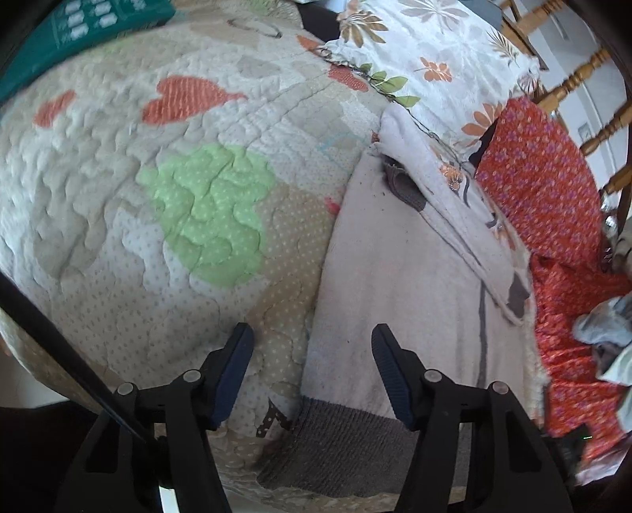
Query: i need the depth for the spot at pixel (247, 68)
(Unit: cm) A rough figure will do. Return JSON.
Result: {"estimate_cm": 20}
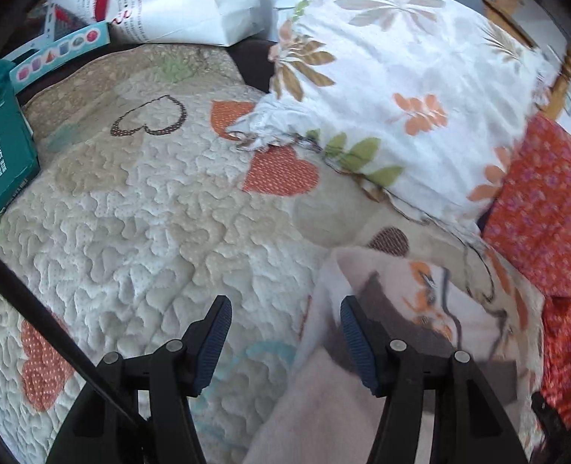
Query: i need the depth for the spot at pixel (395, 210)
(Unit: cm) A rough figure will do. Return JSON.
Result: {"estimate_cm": 28}
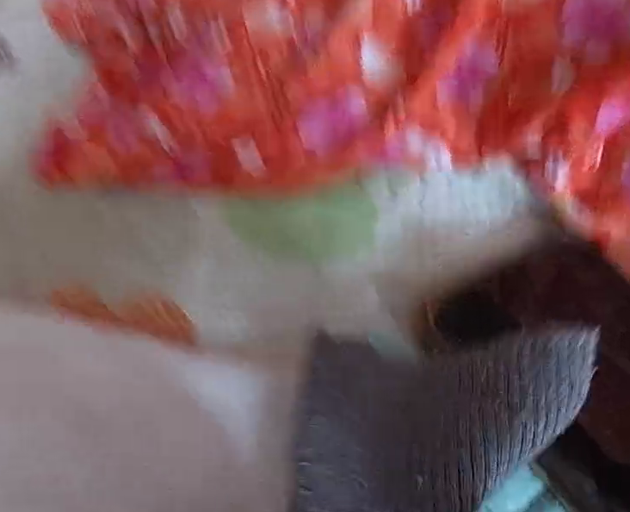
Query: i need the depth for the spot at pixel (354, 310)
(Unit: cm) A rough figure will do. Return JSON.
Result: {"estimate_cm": 17}
